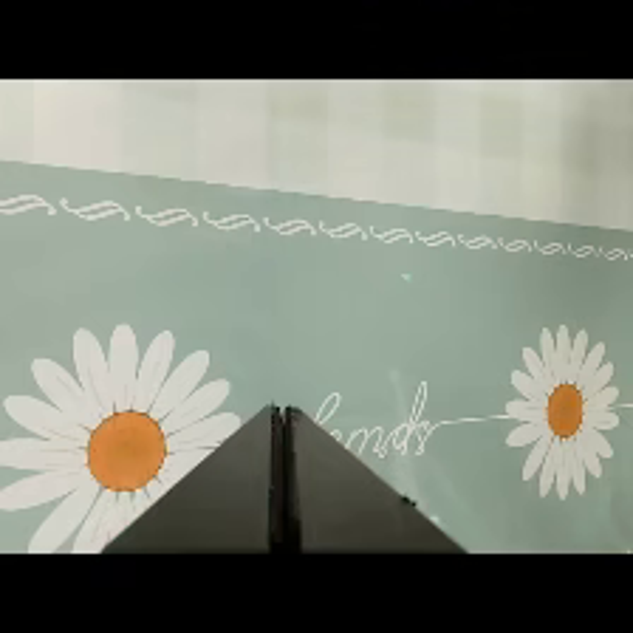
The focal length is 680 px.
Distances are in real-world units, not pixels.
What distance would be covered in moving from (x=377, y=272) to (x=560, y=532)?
0.24 meters

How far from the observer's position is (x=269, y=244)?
36.2cm

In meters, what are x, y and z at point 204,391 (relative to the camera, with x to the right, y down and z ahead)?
(-0.045, 0.032, 0.341)

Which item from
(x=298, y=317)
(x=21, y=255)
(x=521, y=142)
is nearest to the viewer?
(x=21, y=255)

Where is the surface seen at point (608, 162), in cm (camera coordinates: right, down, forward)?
(23.4, -12.3, 50.5)

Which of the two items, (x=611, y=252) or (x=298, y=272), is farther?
(x=611, y=252)

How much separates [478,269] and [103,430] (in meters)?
0.26

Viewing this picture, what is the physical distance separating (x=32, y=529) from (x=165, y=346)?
101 millimetres

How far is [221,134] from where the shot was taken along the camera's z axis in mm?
348

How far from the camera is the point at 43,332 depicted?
0.30 metres

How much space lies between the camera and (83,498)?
310mm

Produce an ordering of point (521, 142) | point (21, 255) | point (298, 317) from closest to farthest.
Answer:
1. point (21, 255)
2. point (298, 317)
3. point (521, 142)

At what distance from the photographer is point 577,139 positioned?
19.17 inches

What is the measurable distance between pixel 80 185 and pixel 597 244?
1.219ft

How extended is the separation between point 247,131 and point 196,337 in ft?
0.37

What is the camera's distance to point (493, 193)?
0.45 metres

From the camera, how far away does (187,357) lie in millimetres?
337

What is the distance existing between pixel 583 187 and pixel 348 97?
208 mm

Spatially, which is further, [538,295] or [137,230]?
[538,295]

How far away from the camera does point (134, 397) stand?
1.059ft

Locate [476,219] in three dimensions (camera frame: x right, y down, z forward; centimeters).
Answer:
(11.7, -7.0, 43.9)

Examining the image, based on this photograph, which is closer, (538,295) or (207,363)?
(207,363)

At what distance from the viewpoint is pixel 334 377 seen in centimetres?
38.2
